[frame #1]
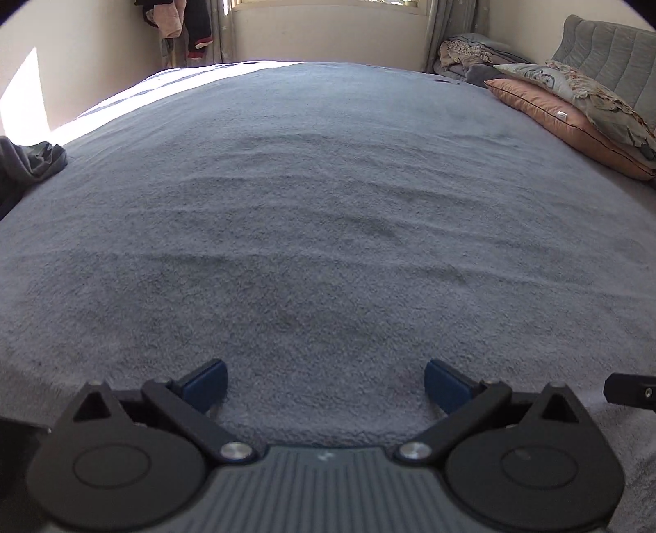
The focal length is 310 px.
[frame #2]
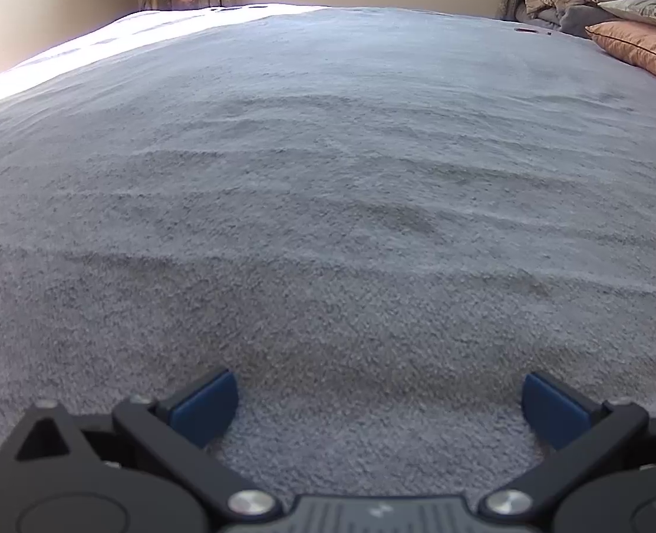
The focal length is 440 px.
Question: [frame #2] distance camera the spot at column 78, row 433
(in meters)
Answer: 0.076 m.

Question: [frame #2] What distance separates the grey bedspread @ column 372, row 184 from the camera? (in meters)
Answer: 0.253 m.

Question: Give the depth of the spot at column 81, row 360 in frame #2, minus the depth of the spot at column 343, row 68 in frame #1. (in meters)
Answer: -0.840 m.

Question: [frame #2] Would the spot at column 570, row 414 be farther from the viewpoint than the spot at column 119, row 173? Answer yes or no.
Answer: No.

